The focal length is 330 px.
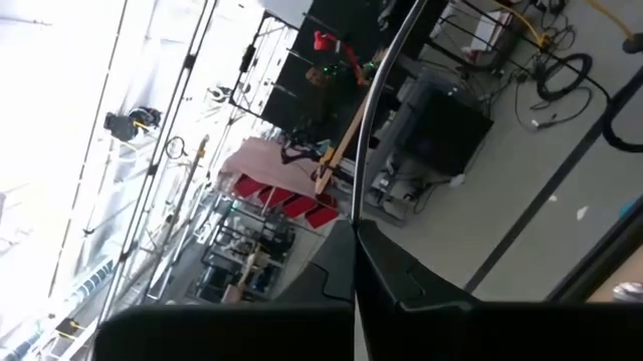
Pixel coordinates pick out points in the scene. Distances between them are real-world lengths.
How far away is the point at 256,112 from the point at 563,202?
3290 millimetres

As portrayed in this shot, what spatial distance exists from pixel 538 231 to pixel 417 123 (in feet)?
3.504

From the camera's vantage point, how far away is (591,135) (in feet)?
4.855

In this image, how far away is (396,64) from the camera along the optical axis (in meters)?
2.523

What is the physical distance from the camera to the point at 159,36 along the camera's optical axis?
3.604 m

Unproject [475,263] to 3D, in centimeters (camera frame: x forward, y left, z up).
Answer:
(183.5, -86.0, -45.2)

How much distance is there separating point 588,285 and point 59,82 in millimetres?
4044

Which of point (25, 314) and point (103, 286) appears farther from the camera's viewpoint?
point (103, 286)

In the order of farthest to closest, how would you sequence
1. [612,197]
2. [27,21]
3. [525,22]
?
[27,21] → [525,22] → [612,197]

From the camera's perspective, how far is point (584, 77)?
5.494 feet

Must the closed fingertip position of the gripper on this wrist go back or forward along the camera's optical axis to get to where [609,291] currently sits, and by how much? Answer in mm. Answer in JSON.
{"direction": "forward", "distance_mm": 223}

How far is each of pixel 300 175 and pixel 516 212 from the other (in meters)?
2.421

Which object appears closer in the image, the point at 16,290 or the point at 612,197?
the point at 612,197

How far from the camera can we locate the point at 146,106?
149.50 inches

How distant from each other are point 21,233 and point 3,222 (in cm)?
22.1

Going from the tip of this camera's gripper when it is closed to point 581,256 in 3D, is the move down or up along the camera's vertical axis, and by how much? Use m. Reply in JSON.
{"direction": "down", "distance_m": 0.269}

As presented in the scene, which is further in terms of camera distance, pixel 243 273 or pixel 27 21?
pixel 243 273

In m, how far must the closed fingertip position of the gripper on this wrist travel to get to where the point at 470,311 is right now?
0.073

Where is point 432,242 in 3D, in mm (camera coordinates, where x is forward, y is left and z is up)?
(2360, -788, -426)

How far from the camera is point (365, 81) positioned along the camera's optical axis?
8.845 feet

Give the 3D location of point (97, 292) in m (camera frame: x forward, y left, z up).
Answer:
(3.938, 2.766, -1.333)

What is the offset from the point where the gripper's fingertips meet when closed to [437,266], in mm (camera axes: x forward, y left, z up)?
(2065, -750, -536)

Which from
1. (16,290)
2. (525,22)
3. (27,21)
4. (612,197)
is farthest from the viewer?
(16,290)

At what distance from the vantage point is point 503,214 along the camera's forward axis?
1.796 metres

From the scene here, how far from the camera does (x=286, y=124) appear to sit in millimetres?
4017

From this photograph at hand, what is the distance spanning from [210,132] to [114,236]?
183.2 centimetres

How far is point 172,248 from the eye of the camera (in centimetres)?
428.4
